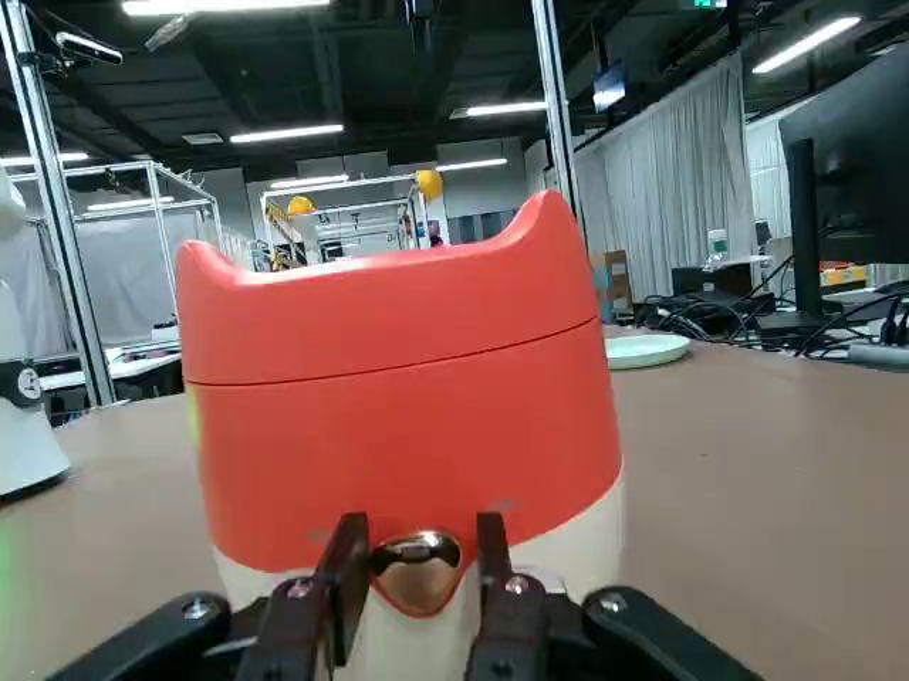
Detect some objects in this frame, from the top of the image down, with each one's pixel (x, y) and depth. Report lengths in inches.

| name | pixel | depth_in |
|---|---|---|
| black monitor | [847, 148] | 35.1 |
| white plate | [641, 351] | 33.7 |

